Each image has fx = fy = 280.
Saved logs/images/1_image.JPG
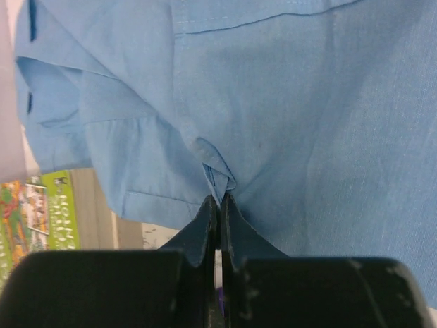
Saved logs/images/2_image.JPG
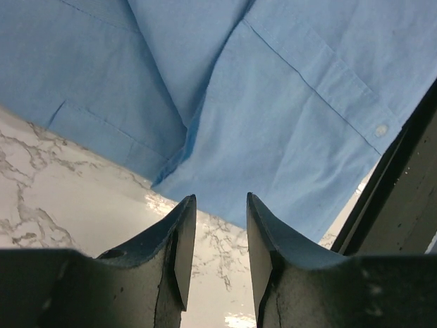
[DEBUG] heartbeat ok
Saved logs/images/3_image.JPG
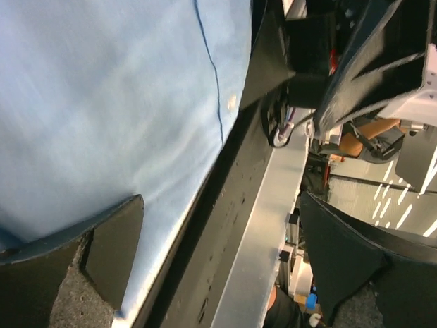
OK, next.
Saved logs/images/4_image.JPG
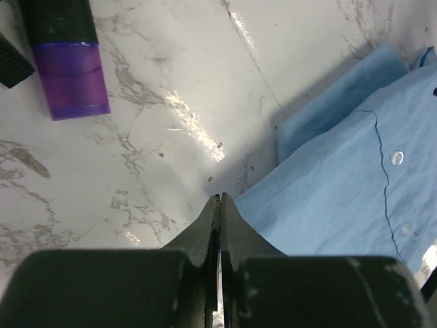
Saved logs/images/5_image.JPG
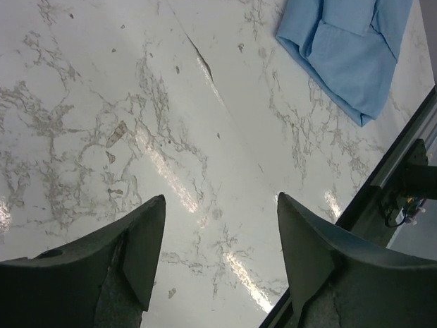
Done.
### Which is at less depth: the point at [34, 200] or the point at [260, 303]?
That's the point at [34, 200].

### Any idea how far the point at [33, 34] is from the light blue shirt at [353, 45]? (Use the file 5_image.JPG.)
Roughly 37.1 cm.

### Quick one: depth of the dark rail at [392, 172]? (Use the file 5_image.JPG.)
It's roughly 50.7 cm from the lens.

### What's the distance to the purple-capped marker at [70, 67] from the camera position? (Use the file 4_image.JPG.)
That's 12.2 cm.

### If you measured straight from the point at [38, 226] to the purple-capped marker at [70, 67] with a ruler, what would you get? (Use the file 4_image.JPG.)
Around 8.3 cm, point to point.

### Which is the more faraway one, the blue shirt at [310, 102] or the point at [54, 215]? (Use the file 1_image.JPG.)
the point at [54, 215]

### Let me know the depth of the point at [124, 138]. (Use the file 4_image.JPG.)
It's about 15.3 cm away.

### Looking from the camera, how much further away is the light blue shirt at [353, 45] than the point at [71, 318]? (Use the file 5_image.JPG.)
It's 31.4 cm deeper.

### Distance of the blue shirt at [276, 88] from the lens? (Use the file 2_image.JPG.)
19.7 cm, roughly.

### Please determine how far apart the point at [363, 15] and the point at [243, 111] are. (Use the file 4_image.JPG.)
Close to 13.0 cm.

